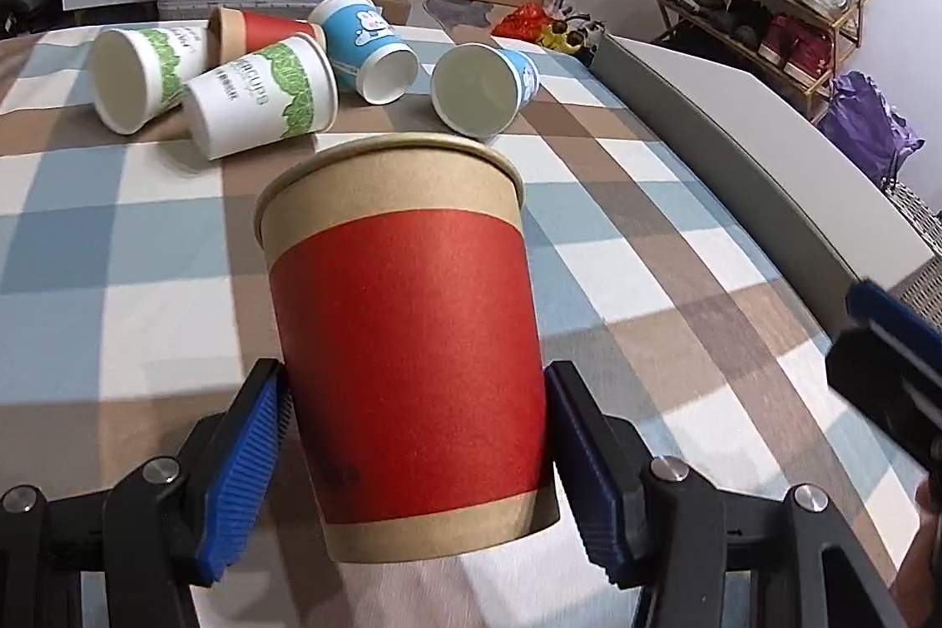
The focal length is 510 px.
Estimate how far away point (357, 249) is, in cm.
9.8
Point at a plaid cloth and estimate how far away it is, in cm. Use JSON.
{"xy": [32, 292], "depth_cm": 19.8}
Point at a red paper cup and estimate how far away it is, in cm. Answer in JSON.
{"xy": [394, 243], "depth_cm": 9.8}
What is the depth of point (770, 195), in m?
0.363
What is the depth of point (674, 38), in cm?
150.2
